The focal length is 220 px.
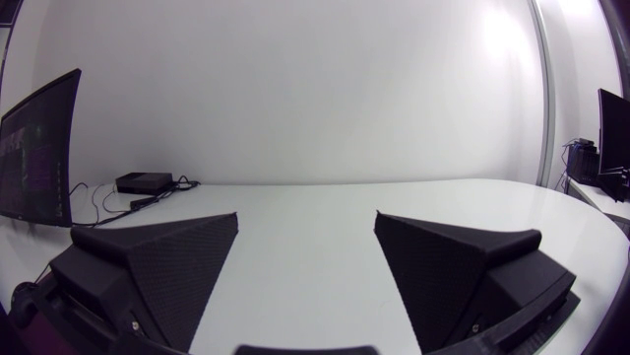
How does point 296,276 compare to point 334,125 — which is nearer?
point 296,276

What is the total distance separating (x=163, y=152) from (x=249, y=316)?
77.6 cm

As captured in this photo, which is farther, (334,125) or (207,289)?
(334,125)

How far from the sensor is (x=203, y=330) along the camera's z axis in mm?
202

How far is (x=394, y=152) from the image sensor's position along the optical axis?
78.4 cm

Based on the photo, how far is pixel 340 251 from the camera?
39.7cm

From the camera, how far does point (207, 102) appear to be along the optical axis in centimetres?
74.2

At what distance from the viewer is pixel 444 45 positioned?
2.247ft

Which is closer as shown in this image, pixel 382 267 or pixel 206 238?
pixel 206 238

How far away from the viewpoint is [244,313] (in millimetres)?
245

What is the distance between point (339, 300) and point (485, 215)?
1.617 feet

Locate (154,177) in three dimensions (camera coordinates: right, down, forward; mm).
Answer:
(-569, 62, 708)

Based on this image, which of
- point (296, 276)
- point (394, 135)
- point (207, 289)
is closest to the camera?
point (207, 289)

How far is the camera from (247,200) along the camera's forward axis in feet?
2.17

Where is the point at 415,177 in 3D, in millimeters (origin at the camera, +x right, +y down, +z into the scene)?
(442, 69, 808)

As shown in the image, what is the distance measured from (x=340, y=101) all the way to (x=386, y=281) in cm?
59.3

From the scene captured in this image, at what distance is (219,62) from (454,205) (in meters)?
0.91

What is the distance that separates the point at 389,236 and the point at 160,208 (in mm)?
680

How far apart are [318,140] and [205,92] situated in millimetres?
450

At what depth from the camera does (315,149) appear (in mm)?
783

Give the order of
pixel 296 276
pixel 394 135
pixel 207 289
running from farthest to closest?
1. pixel 394 135
2. pixel 296 276
3. pixel 207 289

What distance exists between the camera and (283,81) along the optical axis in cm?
72.9

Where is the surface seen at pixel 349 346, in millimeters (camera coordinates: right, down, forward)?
(53, 216, 190)
